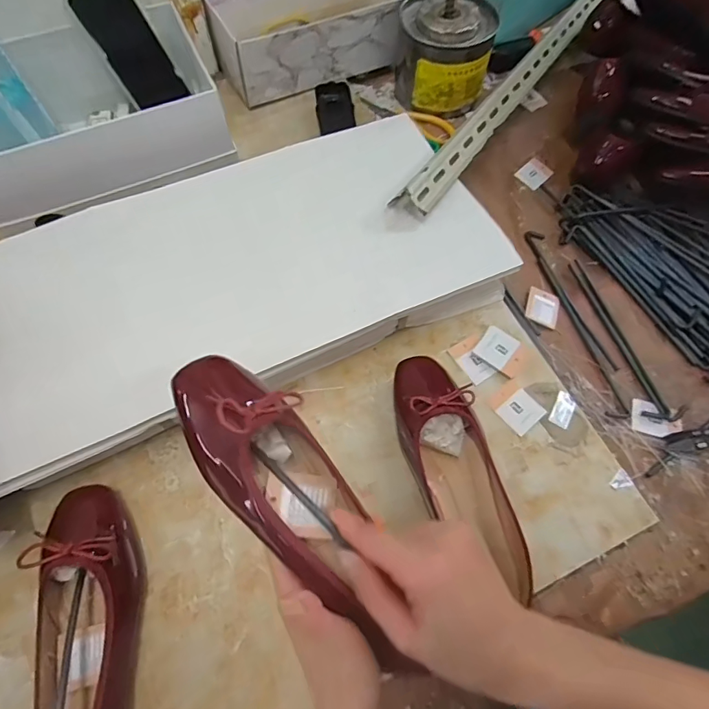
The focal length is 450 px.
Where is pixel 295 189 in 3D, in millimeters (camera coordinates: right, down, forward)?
(-69, -195, 532)

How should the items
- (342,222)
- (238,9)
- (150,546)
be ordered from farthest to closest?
(238,9) → (342,222) → (150,546)

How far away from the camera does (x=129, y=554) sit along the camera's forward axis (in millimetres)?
409

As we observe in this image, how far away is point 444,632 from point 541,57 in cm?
73.8

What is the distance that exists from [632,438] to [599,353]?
0.100 m

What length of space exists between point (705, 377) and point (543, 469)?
22.8 centimetres

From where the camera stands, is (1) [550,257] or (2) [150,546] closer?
(2) [150,546]

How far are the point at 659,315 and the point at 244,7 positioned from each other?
2.299ft

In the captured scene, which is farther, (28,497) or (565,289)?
(565,289)

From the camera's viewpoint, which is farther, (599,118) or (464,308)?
(599,118)

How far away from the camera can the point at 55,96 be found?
598 mm

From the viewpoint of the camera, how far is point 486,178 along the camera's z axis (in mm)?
648

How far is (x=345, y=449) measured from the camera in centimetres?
46.4

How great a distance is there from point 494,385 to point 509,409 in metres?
0.030

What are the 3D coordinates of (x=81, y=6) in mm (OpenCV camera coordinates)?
(-326, -415, 538)

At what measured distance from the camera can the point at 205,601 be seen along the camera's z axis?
0.408 metres

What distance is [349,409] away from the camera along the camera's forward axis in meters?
0.484

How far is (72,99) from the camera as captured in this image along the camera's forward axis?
2.006 ft

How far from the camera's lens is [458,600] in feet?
0.802

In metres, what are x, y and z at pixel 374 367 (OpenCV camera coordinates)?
(0.023, 0.015, 0.501)

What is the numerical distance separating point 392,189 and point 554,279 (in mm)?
235

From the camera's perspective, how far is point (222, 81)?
26.60 inches

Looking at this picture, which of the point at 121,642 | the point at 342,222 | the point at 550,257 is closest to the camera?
the point at 121,642
